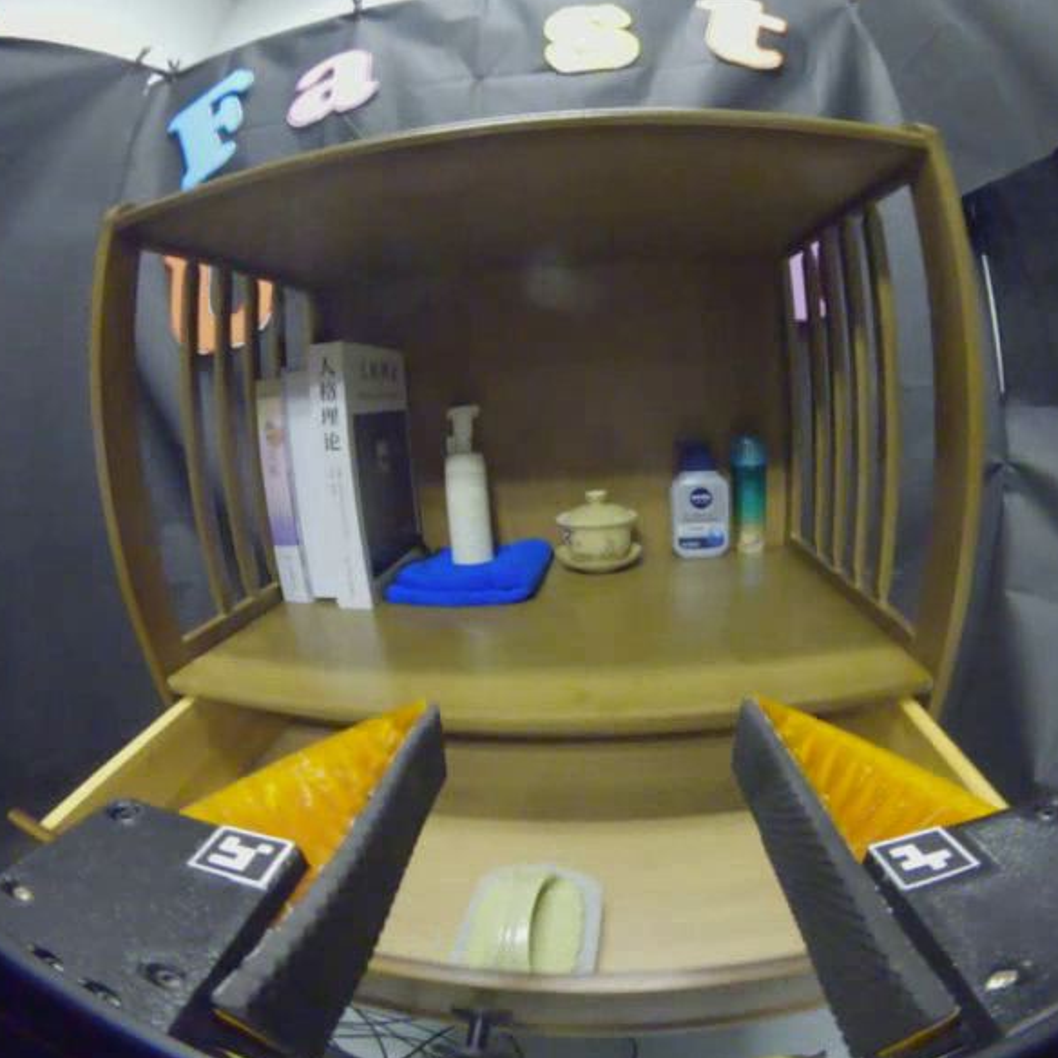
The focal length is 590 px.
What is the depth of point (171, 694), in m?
0.309
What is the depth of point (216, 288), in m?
0.424
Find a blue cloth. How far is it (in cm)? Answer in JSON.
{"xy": [444, 584], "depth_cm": 50.4}
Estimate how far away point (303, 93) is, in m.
0.710
